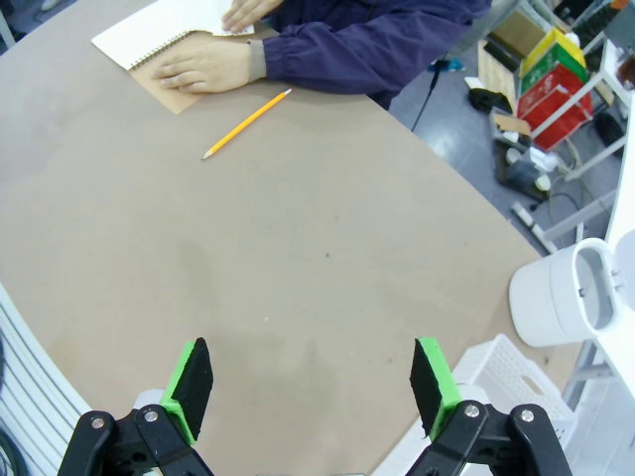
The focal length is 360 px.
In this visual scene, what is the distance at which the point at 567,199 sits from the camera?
5.884 feet

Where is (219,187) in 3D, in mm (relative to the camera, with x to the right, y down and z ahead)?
(-127, -75, 451)

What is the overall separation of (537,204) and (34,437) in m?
2.168

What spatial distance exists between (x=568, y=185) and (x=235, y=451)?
7.508 feet

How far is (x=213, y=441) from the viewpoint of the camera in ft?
1.171

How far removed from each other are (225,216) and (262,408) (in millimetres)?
236

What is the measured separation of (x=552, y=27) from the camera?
1.840 m

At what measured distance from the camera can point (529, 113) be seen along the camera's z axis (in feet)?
5.733

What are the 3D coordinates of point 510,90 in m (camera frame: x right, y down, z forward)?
(1.217, -0.981, 1.903)

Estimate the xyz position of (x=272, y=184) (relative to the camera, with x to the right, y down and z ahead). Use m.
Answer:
(-0.060, -0.080, 0.466)

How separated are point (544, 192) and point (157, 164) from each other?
1.945 meters

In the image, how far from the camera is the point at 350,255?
0.458 meters

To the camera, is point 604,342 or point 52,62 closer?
point 52,62

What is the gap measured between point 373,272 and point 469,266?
0.152 metres

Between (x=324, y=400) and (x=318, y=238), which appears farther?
(x=318, y=238)

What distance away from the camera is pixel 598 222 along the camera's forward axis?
183.1 centimetres

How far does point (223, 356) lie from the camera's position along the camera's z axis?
1.279 feet

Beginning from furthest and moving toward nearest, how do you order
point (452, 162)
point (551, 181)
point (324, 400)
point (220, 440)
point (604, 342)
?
point (551, 181) > point (452, 162) > point (604, 342) > point (324, 400) > point (220, 440)

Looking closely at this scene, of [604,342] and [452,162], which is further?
[452,162]

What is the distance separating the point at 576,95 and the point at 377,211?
1.722 metres

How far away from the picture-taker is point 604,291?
417mm

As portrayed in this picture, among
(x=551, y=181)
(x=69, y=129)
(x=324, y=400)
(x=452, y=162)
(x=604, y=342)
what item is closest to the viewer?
(x=324, y=400)

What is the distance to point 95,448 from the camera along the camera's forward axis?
7.0 cm
